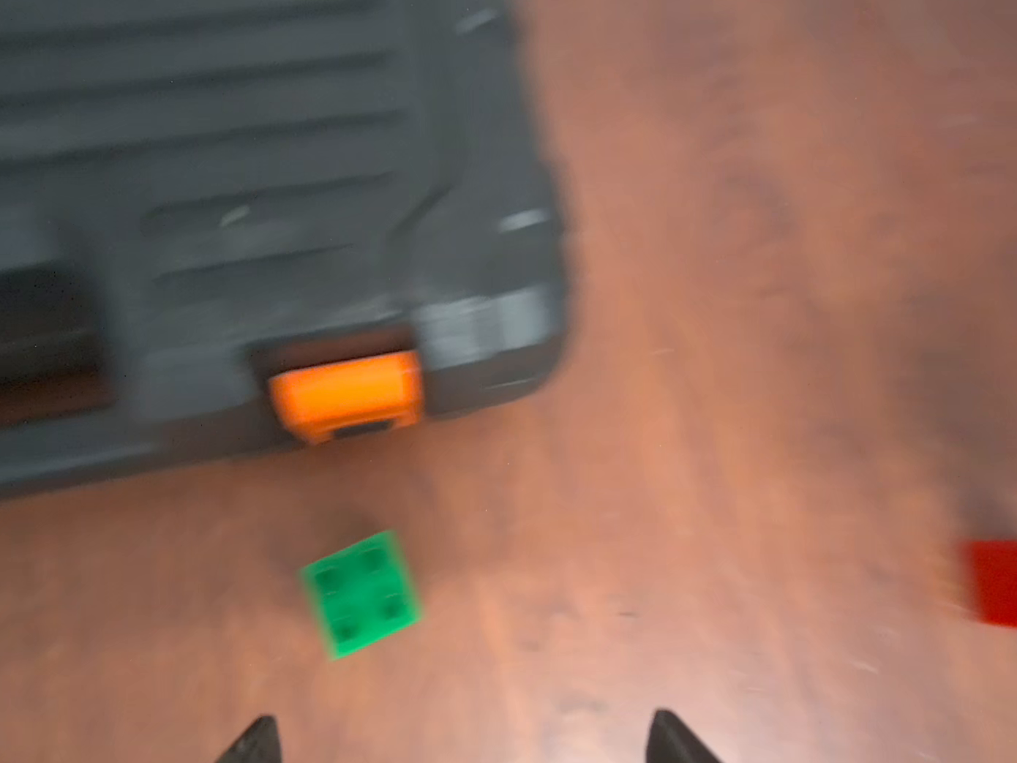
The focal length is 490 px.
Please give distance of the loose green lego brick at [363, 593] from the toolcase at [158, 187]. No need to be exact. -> approx 127 mm
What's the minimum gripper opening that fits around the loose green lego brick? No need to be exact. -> About 34 mm across.
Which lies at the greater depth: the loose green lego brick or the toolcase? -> That's the loose green lego brick.
